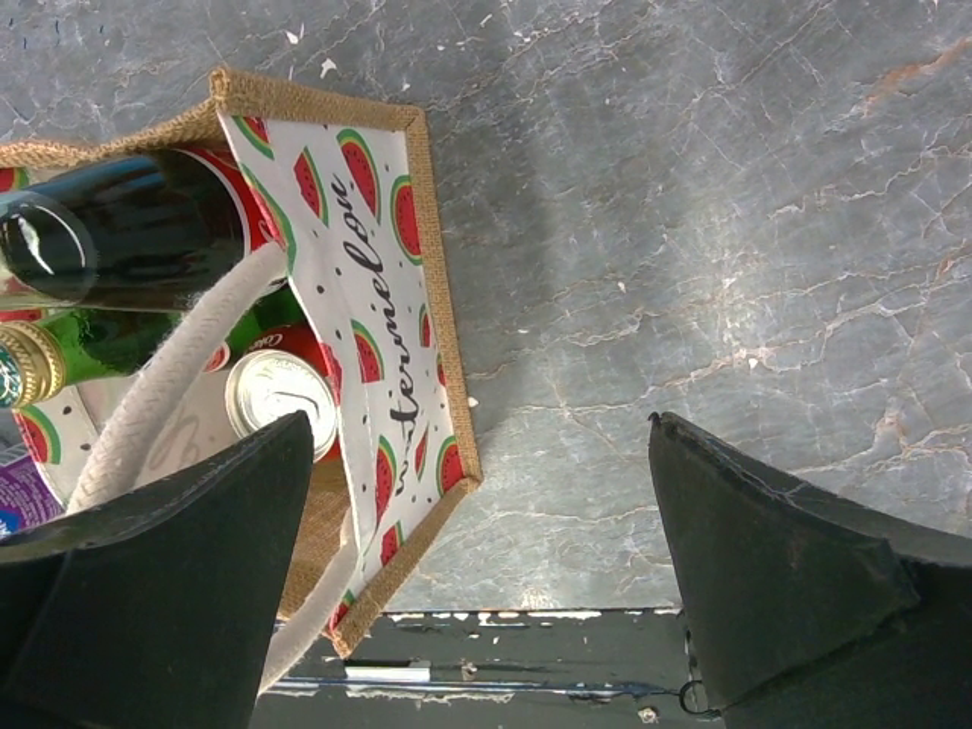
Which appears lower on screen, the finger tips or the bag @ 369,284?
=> the finger tips
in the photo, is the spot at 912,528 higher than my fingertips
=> no
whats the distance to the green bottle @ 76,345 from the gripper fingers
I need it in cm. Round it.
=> 16 cm
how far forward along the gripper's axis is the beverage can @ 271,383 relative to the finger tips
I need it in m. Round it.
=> 0.07 m
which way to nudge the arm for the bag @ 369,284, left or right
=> left
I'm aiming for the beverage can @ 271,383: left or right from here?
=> left
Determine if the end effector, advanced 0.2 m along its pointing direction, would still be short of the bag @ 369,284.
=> no
